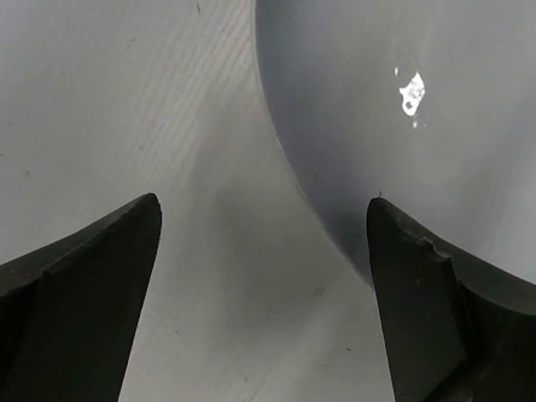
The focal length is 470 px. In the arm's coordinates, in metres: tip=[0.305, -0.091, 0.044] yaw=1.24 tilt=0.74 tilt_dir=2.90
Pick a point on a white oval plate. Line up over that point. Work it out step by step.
White oval plate: pixel (464, 13)
Going straight down, the gripper lands at: (272, 189)
Error right in the picture ≈ 0.064 m
Error up in the picture ≈ 0.063 m
Picture right, in the arm's axes = (cos(yaw), sin(yaw)) = (cos(1.24), sin(1.24)) = (0.325, 0.946)
Picture up, in the arm's axes = (-sin(yaw), cos(yaw)) = (-0.946, 0.325)
Move = error right × picture right + error up × picture up = 0.064 × (0.325, 0.946) + 0.063 × (-0.946, 0.325) = (-0.039, 0.081) m
Target = tip + move = (0.305, -0.091) + (-0.039, 0.081) = (0.266, -0.010) m
Distance to move = √((-0.039)² + 0.081²) = 0.090 m
Already lined up (within 0.02 m)? 0.090 ≥ 0.02, so no
